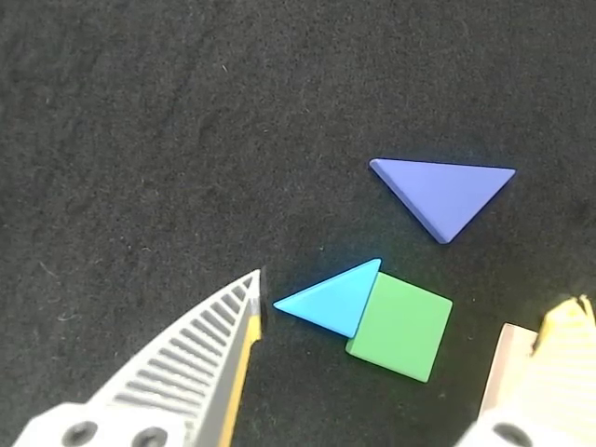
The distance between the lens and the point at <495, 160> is 19.1 centimetres.
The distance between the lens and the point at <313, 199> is 17.7 centimetres.
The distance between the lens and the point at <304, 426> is 16.9 centimetres.
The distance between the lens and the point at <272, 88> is 17.8 centimetres.
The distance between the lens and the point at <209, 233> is 16.9 centimetres.
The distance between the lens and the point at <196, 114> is 17.2 centimetres.
